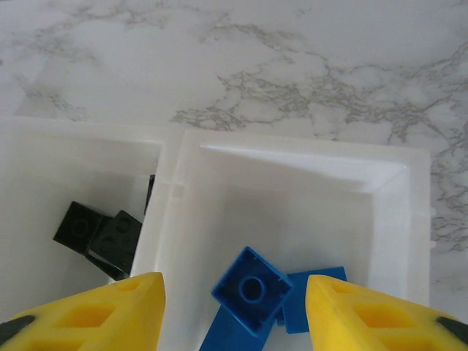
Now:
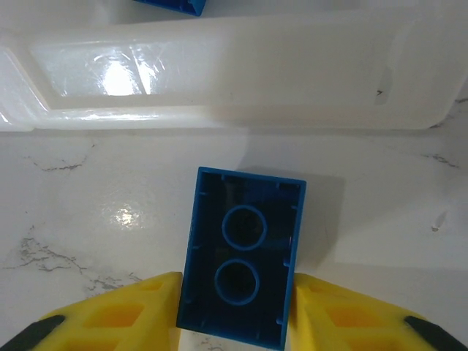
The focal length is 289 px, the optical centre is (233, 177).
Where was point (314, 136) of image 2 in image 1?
out of view
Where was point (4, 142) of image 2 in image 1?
out of view
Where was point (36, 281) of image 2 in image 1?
out of view
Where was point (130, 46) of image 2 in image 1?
out of view
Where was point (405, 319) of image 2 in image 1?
on the gripper
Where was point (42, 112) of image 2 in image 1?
out of view
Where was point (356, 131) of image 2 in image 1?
out of view
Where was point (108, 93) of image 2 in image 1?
out of view
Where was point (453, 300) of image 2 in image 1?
out of view
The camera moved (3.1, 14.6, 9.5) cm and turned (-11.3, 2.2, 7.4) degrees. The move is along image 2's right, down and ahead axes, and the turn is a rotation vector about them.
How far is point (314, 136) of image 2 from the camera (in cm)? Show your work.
Same point in image 1: out of view, so can't triangulate
Depth by eye: about 10.3 cm
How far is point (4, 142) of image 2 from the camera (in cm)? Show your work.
Same point in image 1: out of view, so can't triangulate
Depth by eye: about 12.7 cm
